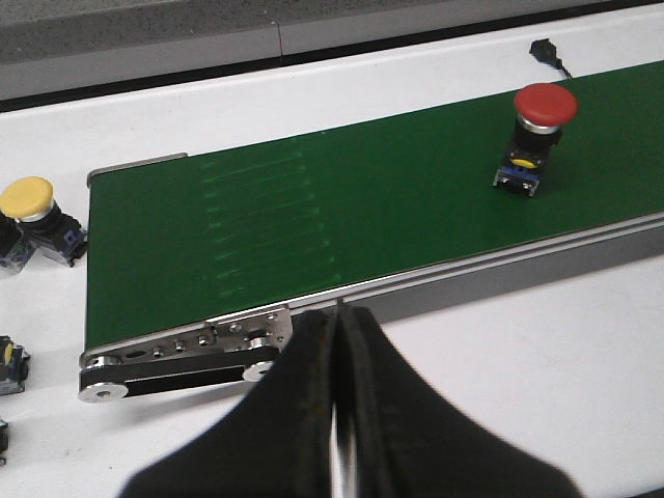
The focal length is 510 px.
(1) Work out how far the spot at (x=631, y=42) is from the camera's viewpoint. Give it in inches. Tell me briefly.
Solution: Close to 23 inches.
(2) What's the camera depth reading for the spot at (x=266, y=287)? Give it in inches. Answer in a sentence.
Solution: The depth is 13 inches.
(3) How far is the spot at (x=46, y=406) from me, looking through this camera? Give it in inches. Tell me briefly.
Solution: Approximately 14 inches.
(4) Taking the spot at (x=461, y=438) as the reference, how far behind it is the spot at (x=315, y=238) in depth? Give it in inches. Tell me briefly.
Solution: Around 11 inches deeper.
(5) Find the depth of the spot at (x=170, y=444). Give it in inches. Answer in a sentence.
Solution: I'd say 14 inches.
